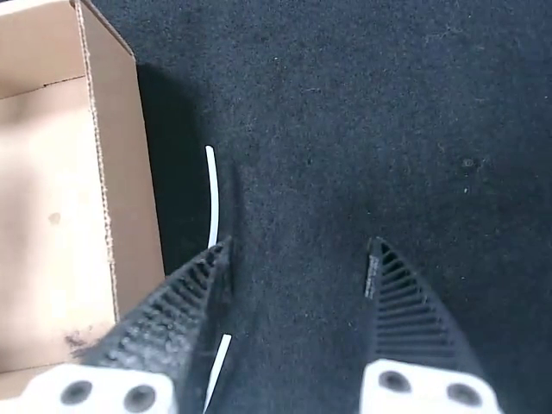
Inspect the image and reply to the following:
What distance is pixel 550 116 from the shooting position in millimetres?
173

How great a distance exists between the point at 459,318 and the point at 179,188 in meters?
0.14

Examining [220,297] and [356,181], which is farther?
[356,181]

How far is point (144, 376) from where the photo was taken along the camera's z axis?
7.9cm

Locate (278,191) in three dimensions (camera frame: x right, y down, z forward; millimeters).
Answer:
(3, -5, 181)

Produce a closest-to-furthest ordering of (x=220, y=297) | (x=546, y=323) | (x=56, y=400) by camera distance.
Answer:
(x=56, y=400), (x=220, y=297), (x=546, y=323)

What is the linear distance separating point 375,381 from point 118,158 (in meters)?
0.11

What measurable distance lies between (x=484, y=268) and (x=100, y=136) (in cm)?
15.8

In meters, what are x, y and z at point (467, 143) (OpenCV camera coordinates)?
(0.087, -0.026, 0.175)

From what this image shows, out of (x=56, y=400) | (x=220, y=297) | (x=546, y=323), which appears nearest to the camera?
(x=56, y=400)

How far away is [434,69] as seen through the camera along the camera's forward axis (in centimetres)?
18.2

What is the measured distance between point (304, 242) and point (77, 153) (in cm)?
11.9

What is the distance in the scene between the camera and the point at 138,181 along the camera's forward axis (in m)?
0.15

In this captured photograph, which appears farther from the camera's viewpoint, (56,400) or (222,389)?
(222,389)

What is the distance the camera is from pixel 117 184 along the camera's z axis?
0.13m

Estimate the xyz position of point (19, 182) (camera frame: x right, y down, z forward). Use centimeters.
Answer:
(-12.4, -0.9, 19.4)

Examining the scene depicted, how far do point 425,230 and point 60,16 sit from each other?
0.566ft

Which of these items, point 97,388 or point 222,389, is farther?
point 222,389

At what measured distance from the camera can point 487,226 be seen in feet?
0.55

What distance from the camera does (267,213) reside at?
0.589ft

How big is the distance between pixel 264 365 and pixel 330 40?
0.501 feet

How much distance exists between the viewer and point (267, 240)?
0.583ft

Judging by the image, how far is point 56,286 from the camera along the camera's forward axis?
18.4cm
